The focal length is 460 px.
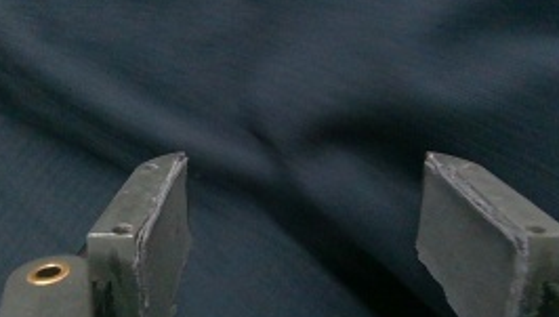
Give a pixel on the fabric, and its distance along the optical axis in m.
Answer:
[293,40], 0.173 m

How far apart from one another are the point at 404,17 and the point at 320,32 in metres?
0.030

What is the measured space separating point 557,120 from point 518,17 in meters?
0.049

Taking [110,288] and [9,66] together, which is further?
[9,66]

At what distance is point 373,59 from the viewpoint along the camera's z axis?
16.1cm

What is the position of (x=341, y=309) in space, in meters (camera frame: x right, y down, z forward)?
(0.018, 0.043, 0.131)

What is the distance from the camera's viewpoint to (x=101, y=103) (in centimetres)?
17.3

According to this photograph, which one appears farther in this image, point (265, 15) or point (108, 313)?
point (265, 15)

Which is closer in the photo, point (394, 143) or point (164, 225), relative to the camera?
point (164, 225)

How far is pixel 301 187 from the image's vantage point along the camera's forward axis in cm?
15.0

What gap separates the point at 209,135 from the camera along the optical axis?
168mm

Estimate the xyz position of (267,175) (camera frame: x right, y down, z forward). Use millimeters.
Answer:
(-4, 6, 158)

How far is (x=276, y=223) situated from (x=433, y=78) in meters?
0.071

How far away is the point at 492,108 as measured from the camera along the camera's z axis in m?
0.141

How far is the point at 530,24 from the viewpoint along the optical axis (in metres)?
0.166

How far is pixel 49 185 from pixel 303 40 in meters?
0.111

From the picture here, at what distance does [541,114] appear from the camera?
0.139 m

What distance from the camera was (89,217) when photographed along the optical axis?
163 millimetres
